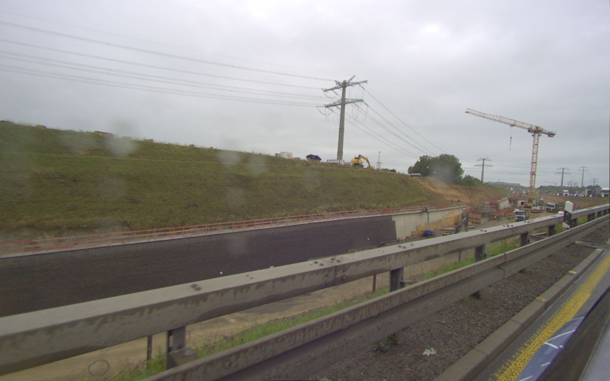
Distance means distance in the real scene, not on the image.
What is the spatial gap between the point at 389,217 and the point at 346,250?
1569cm

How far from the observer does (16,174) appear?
3888cm

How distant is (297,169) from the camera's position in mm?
69846

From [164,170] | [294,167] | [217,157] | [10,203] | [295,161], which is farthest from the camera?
[295,161]

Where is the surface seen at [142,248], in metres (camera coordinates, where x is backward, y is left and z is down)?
(-36.37, 18.28, 6.80)

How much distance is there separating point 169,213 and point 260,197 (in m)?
15.9

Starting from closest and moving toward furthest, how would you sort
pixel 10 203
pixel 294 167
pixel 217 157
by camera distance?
pixel 10 203, pixel 217 157, pixel 294 167

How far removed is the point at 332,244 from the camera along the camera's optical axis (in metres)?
55.3

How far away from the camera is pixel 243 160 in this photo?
222 feet

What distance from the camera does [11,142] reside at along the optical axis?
45.4 metres

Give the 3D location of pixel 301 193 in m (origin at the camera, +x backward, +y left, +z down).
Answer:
(-61.71, -0.19, 1.22)

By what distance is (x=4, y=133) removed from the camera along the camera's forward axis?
4634 cm

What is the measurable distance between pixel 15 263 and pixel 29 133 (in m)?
27.8

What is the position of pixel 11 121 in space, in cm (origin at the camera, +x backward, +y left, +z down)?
(-4941, 4537, -992)

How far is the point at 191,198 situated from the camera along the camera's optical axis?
47.6 metres

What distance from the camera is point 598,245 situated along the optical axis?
859 centimetres

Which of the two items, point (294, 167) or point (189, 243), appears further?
point (294, 167)

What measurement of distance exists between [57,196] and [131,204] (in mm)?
8118

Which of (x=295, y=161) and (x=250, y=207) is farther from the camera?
(x=295, y=161)

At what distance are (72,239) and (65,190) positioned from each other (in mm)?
7959

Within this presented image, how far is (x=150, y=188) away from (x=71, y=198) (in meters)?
9.61

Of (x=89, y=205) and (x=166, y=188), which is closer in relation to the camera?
(x=89, y=205)

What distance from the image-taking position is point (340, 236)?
56.8 meters
